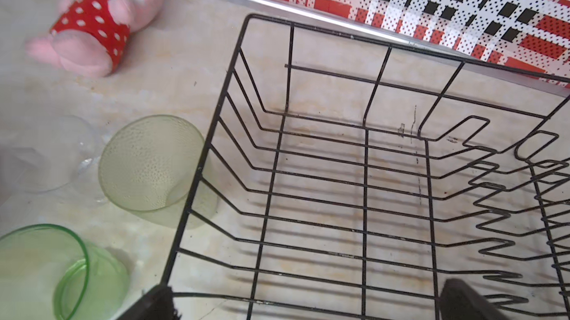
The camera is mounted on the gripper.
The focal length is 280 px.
The green cup at pixel (42, 285) would end up on which side, right or left, if the picture were turned through 360°? Answer: left
Would a gripper entering from the right border of the photo reach the dish rack at pixel (403, 172) sooner than one entering from the left border? Answer: yes
If this image were projected onto a see-through screen, is the dish rack at pixel (403, 172) on the right or left for viewers behind the screen? Answer: left
